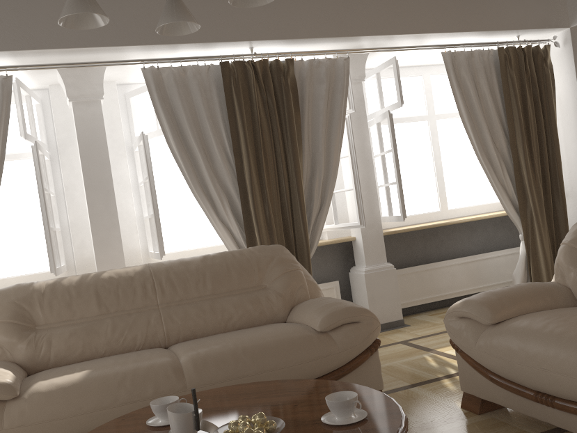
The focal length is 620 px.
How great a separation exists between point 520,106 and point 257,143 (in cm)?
234

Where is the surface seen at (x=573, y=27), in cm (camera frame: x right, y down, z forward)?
(243, -161, 528)

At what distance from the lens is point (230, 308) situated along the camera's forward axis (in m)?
3.49

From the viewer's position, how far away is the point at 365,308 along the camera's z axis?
10.6ft

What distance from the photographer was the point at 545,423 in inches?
106

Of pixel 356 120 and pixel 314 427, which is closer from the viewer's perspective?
pixel 314 427

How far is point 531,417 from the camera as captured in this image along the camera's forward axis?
2.78m

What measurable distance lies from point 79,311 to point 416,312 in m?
3.31

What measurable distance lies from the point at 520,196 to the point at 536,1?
1.63 metres

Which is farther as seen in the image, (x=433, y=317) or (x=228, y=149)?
(x=433, y=317)

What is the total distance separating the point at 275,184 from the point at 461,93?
1.80 m

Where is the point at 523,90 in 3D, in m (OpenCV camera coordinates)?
(1.98, -1.05, 5.21)

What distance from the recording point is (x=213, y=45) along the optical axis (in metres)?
4.31

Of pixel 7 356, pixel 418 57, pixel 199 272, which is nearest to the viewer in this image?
pixel 7 356

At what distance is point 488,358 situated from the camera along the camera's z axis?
2.71 metres

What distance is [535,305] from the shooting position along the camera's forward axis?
2843 millimetres

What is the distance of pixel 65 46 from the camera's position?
3.92m

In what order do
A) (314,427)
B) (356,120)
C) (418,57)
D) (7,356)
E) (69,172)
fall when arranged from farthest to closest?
(418,57) → (356,120) → (69,172) → (7,356) → (314,427)

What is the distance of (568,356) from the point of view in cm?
228

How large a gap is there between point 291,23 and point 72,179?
2024mm

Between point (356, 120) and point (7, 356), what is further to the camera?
point (356, 120)

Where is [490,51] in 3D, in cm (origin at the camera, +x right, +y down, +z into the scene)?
(170, -139, 521)

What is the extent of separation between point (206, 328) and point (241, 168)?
136 centimetres
